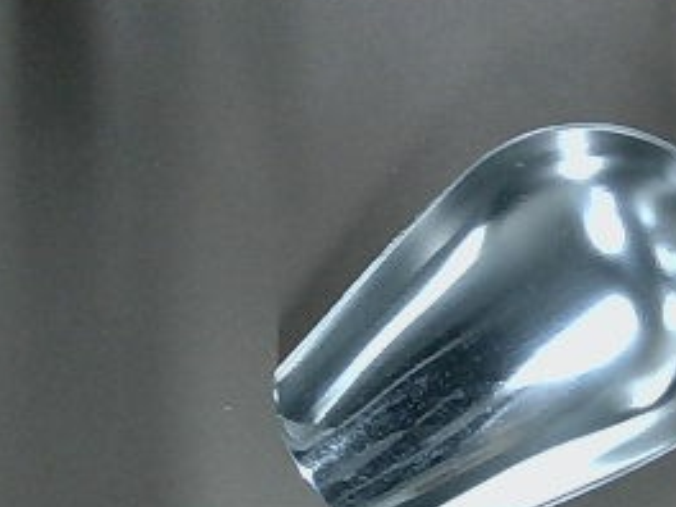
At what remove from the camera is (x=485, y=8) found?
377mm

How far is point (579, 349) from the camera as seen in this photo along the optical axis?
349 mm

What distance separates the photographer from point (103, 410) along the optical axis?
0.371 m

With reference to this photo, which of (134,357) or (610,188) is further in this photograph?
(134,357)

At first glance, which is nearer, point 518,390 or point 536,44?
point 518,390

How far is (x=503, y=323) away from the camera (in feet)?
1.150

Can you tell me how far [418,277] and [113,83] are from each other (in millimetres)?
114

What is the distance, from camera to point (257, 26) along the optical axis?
378 mm

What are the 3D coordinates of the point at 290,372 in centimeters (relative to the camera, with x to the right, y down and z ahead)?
(-1.4, 3.6, 35.7)

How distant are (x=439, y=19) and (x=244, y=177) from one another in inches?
3.09

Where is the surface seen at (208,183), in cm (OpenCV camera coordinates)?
(-4.0, -2.1, 37.5)

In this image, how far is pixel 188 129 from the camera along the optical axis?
0.376 metres

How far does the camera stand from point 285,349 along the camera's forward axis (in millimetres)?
371

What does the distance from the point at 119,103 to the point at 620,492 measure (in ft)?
0.650

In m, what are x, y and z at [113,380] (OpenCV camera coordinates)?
(-0.069, 0.040, 0.372)

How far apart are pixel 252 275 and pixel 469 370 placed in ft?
0.245

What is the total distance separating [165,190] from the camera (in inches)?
14.78

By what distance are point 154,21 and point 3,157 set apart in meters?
0.062

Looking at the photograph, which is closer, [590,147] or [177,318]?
[590,147]

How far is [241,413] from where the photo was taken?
0.370 m

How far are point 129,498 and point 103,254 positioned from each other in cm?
7.6
